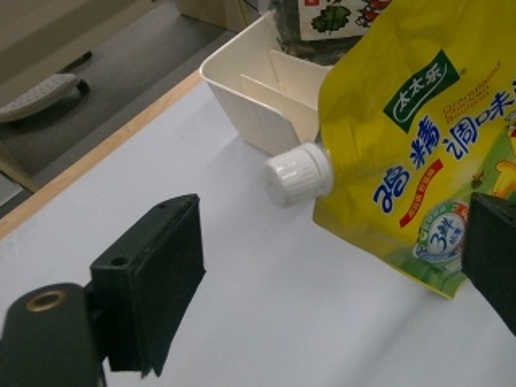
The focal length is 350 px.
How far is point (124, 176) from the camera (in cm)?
39.7
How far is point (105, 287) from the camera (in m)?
0.064
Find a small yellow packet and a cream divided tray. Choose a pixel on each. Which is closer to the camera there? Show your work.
Small yellow packet: at (455, 116), depth ~ 16.8 cm
Cream divided tray: at (244, 73), depth ~ 36.2 cm
Compare the depths: 16.8 < 36.2
Answer: small yellow packet
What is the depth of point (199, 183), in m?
0.367
